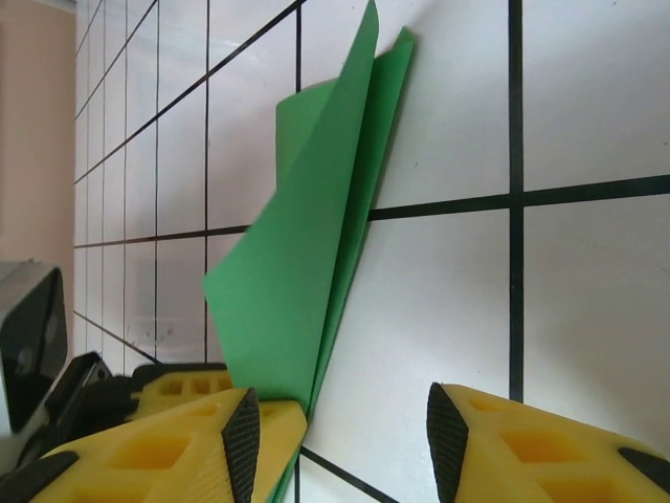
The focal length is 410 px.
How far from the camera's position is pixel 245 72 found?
224 mm

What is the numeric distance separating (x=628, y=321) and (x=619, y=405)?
1.9 cm

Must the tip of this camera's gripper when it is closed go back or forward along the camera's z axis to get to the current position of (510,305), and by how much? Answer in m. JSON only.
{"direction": "forward", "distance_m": 0.018}

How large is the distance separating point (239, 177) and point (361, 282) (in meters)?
0.110

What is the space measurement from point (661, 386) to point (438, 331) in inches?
2.21

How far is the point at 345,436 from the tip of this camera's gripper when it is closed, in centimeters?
7.6

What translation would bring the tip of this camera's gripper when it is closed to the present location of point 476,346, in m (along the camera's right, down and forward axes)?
(0.039, -0.009, 0.025)

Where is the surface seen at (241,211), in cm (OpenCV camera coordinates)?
(-5.1, -2.4, 22.6)

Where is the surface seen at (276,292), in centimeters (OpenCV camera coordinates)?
(-2.0, 1.3, 14.2)

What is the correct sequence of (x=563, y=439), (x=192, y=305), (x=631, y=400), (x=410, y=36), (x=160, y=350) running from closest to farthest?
(x=563, y=439), (x=631, y=400), (x=410, y=36), (x=192, y=305), (x=160, y=350)

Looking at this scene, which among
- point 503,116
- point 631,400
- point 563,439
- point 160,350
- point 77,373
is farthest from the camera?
point 160,350

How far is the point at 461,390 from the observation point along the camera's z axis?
8.4 centimetres

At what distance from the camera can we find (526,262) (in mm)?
107

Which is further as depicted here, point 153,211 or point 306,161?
point 153,211

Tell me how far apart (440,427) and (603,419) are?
40mm

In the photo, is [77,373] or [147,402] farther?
[77,373]

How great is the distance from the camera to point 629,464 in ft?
0.193

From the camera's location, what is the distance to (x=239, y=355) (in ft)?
0.501

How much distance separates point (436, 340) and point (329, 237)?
48 millimetres

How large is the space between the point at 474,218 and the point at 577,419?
57 mm

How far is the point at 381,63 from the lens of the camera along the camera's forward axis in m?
0.143

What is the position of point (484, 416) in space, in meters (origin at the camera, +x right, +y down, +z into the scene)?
(0.027, 0.029, 0.073)

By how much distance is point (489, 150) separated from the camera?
115 millimetres

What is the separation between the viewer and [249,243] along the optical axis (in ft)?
0.429

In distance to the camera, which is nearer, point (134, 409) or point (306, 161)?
point (306, 161)

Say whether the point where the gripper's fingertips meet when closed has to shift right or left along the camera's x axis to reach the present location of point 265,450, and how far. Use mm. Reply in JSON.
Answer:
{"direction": "left", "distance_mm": 28}

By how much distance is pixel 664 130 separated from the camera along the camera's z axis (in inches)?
3.37
